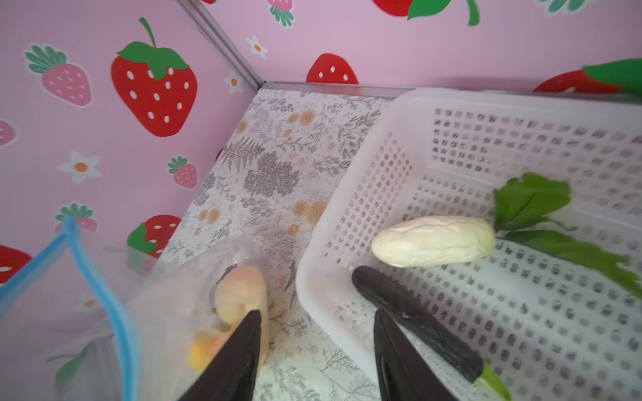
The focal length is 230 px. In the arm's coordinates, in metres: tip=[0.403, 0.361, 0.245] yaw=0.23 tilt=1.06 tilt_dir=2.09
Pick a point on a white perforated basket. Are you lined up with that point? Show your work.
White perforated basket: at (330, 271)
Where the gripper would land if it went straight down: (402, 328)
Gap right in the picture ≈ -0.064 m
Gap up in the picture ≈ 0.057 m
Picture right, in the arm's axes = (cos(yaw), sin(yaw)) = (cos(0.23), sin(0.23)) = (0.974, 0.228)
Picture up, in the arm's axes = (-sin(yaw), cos(yaw)) = (-0.228, 0.974)
Move = gap right · picture right + gap up · picture up = -0.064 · (0.974, 0.228) + 0.057 · (-0.228, 0.974) = (-0.075, 0.041) m
Goal = tip + move = (0.403, 0.361) + (-0.075, 0.041) = (0.328, 0.402) m
Length of the move = √((-0.075)² + 0.041²) = 0.085 m
Lined up (within 0.02 m)? 0.085 ≥ 0.02, so no
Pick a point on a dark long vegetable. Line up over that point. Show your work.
Dark long vegetable: at (416, 319)
Where the gripper would land if it went straight down: (402, 328)
Gap right in the picture ≈ 0.021 m
Gap up in the picture ≈ 0.007 m
Picture right, in the arm's axes = (cos(yaw), sin(yaw)) = (cos(0.23), sin(0.23)) = (0.974, 0.228)
Picture up, in the arm's axes = (-sin(yaw), cos(yaw)) = (-0.228, 0.974)
Move = gap right · picture right + gap up · picture up = 0.021 · (0.974, 0.228) + 0.007 · (-0.228, 0.974) = (0.019, 0.012) m
Goal = tip + move = (0.403, 0.361) + (0.019, 0.012) = (0.422, 0.373) m
Length of the move = √(0.019² + 0.012²) = 0.022 m
Lined up before moving (within 0.02 m)? 0.022 ≥ 0.02, so no
